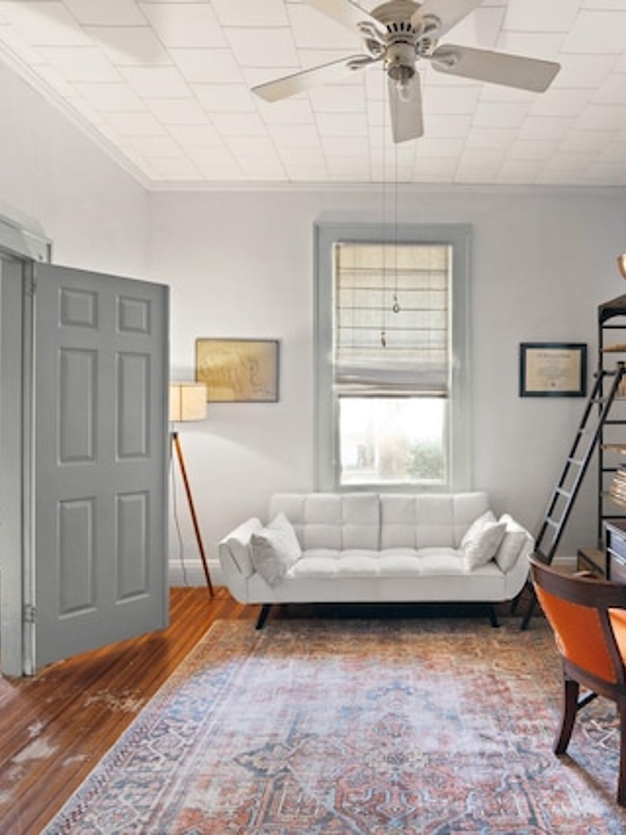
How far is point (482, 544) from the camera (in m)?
3.992
